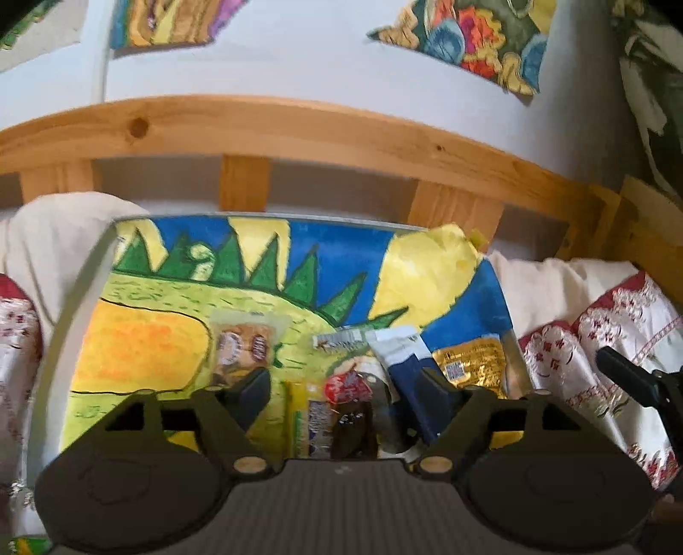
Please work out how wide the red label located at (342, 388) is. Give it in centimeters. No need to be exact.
It's about 3 centimeters across.
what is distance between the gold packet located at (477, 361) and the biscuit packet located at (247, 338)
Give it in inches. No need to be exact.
roughly 7 inches
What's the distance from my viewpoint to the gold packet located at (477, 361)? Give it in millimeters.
Roughly 222 millimeters from the viewpoint.
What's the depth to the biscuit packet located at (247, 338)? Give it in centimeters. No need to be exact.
19 centimeters from the camera.
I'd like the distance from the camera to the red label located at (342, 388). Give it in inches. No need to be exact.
The red label located at (342, 388) sits about 8 inches away.
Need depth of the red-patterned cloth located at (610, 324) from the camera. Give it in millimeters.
Roughly 212 millimeters.
